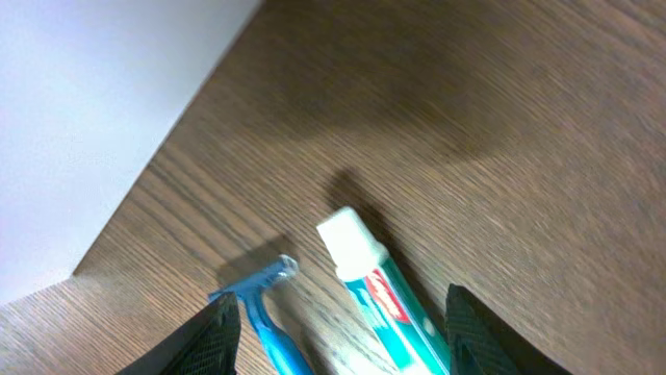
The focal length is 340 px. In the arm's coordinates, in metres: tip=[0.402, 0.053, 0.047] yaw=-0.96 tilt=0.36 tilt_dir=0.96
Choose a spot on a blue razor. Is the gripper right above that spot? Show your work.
Blue razor: at (287, 359)
Going straight down, the gripper lands at: (342, 265)
Offset right in the image ≈ -0.023 m
Offset up in the image ≈ -0.044 m
Image right, in the arm's axes = (cos(yaw), sin(yaw)) = (cos(-0.96), sin(-0.96)) = (0.574, -0.819)
Image up, in the arm's axes = (-sin(yaw), cos(yaw)) = (0.819, 0.574)
Move = offset right * image right + offset up * image up = -0.023 * (0.574, -0.819) + (-0.044) * (0.819, 0.574) = (-0.049, -0.006) m
Goal = tip + move = (0.402, 0.053) + (-0.049, -0.006) = (0.353, 0.047) m
Distance to move = sqrt((-0.049)^2 + (-0.006)^2) = 0.049 m
Lined up (within 0.02 m)? 0.049 >= 0.02, so no
